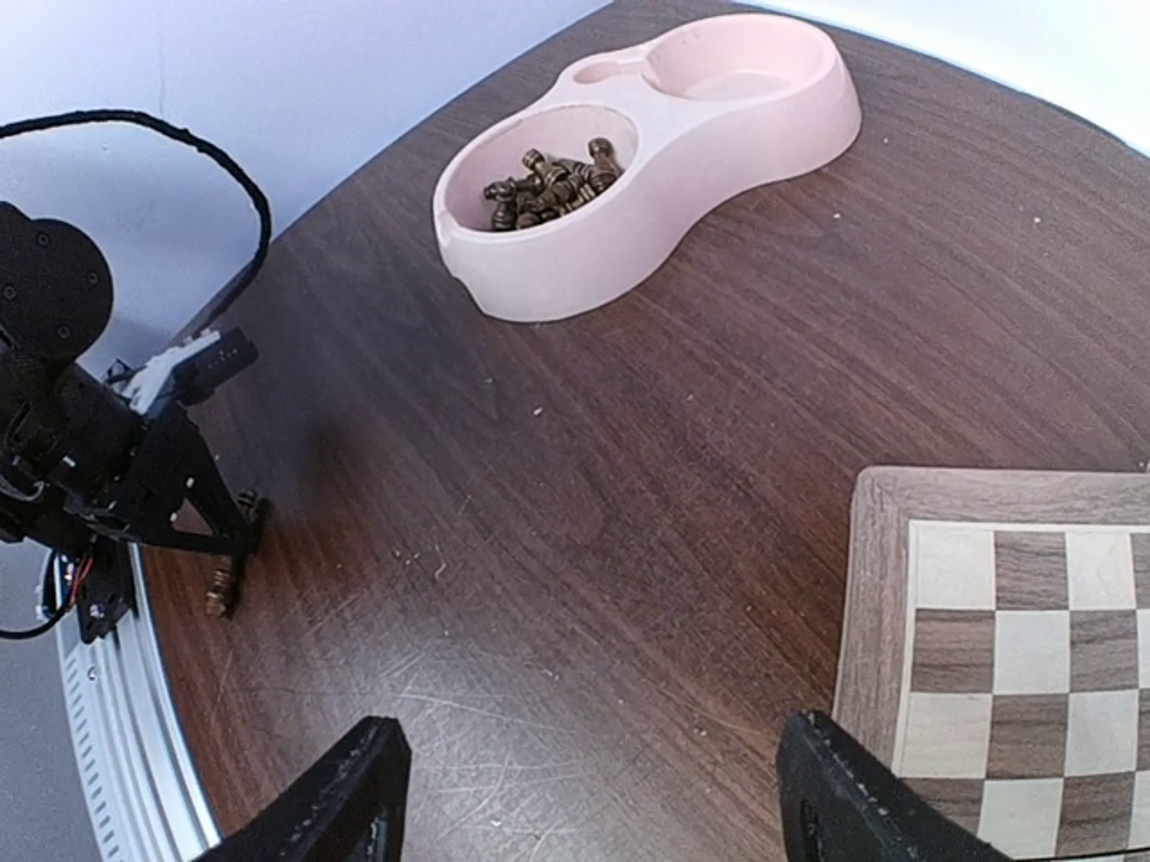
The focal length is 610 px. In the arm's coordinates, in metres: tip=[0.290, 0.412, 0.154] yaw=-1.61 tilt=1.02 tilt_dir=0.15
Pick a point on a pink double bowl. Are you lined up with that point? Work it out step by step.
Pink double bowl: pixel (737, 103)
Spot straight below the gripper: (707, 762)
Offset right in the picture: about 0.069 m
Offset up in the picture: about 0.317 m
Picture right, in the arm's axes = (cos(yaw), sin(yaw)) = (cos(-1.61), sin(-1.61)) = (-0.039, -0.999)
Picture up, in the arm's axes = (-sin(yaw), cos(yaw)) = (0.999, -0.039)
Move = offset right * picture right + offset up * picture up = 0.069 * (-0.039, -0.999) + 0.317 * (0.999, -0.039) = (0.314, -0.081) m
New position = tip + move = (0.290, 0.412) + (0.314, -0.081) = (0.604, 0.331) m
Distance to move = sqrt(0.314^2 + (-0.081)^2) = 0.324 m
Lined up (within 0.02 m)? 0.324 >= 0.02, so no
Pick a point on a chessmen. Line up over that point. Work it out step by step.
Chessmen: pixel (557, 187)
Spot straight below the gripper: (707, 762)
Offset right in the picture: about -0.051 m
Offset up in the picture: about 0.318 m
Picture right, in the arm's axes = (cos(yaw), sin(yaw)) = (cos(-1.61), sin(-1.61)) = (-0.039, -0.999)
Picture up, in the arm's axes = (-sin(yaw), cos(yaw)) = (0.999, -0.039)
Move = offset right * picture right + offset up * picture up = -0.051 * (-0.039, -0.999) + 0.318 * (0.999, -0.039) = (0.320, 0.039) m
New position = tip + move = (0.290, 0.412) + (0.320, 0.039) = (0.610, 0.451) m
Distance to move = sqrt(0.320^2 + 0.039^2) = 0.322 m
Lined up already (within 0.02 m)? 0.322 >= 0.02, so no
